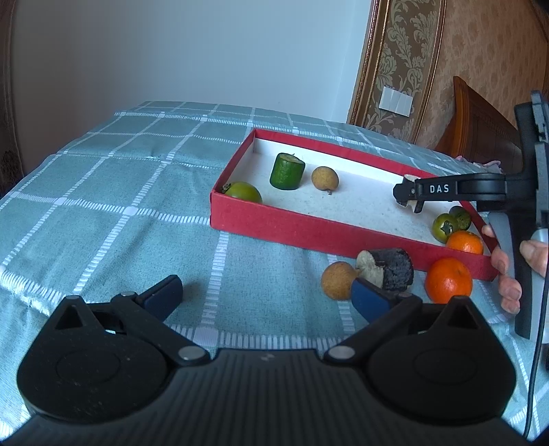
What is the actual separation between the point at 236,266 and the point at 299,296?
5.0 cm

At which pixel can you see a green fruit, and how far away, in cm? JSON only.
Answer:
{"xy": [244, 191], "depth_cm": 19.7}

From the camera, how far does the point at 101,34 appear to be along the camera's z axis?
0.511 meters

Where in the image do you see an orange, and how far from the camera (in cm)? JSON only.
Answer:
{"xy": [448, 280], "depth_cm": 15.7}

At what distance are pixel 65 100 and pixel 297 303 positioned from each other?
0.925 m

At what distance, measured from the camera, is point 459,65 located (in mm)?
844

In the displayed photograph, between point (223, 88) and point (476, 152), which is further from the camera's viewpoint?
point (476, 152)

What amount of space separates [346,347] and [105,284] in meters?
0.150

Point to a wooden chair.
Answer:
(480, 126)

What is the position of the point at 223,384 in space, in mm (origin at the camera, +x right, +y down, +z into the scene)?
(-10, 38, 48)

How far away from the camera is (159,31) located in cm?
57.6

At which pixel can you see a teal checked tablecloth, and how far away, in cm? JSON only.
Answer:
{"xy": [113, 191], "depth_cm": 22.7}

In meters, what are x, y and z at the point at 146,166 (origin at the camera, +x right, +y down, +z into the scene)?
(-0.142, -0.059, 0.275)

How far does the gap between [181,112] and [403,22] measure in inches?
33.80

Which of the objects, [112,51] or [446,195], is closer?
[446,195]

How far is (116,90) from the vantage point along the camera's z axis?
64.2 cm

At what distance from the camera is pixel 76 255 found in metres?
0.152

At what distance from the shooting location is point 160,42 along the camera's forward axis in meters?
0.599

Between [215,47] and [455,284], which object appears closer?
[455,284]

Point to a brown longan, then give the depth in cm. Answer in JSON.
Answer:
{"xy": [324, 177], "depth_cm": 26.9}

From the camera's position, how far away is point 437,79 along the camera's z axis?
86.8cm

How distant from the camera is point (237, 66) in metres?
0.712
